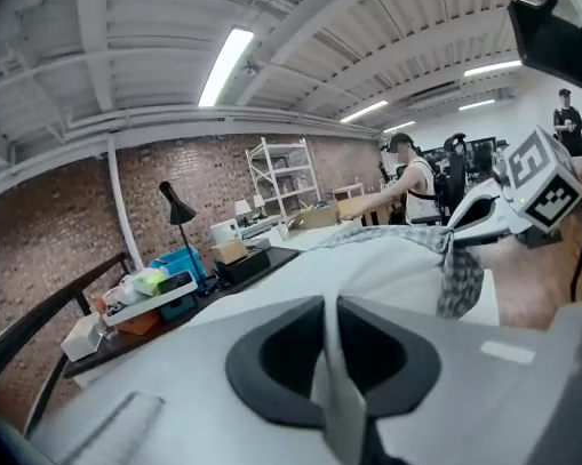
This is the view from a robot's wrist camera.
depth to the spot at pixel column 189, row 160	2.49 metres
camera-to-cluttered side table at column 169, row 290 distance	0.60 metres
distant one of the spot at pixel column 250, row 241, the spot at pixel column 380, row 119	the spot at pixel column 380, row 119
distance from camera to the spot at pixel column 196, row 83	1.87 metres
range to the spot at pixel column 164, row 211	2.33 metres
